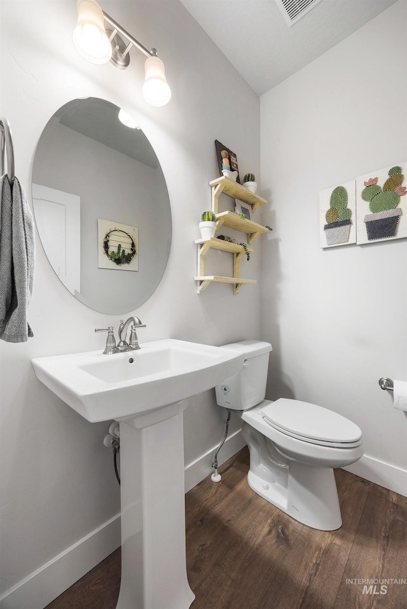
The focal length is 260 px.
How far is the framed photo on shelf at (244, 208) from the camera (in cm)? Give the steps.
Opposite edges: (235, 199), (251, 220)
Actual size ~ 18.0 cm
Size in the image = sqrt((251 - 235)**2 + (220 - 199)**2) = 26 px
Distance = focal length * actual size / size in the image = 260 * 18.0 / 26 = 180.0 cm
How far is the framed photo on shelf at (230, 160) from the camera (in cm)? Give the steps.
Opposite edges: (215, 140), (239, 183)
Actual size ~ 31.0 cm
Size in the image = sqrt((239 - 215)**2 + (183 - 140)**2) = 49 px
Distance = focal length * actual size / size in the image = 260 * 31.0 / 49 = 164.5 cm
